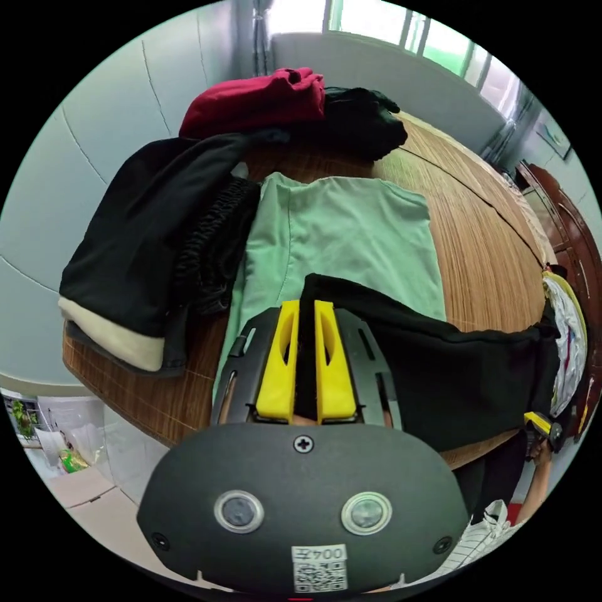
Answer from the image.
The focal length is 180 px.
Between the spot at pixel [208, 381] and the spot at pixel [382, 235], the one that comes first in depth is the spot at pixel [208, 381].
The range from the camera to the spot at pixel [163, 406] is 7.1 inches.
In this image, the depth of the spot at pixel [386, 328] is roughly 8.3 inches.
The distance between the camera and the spot at pixel [226, 298] comes out to 8.5 inches.
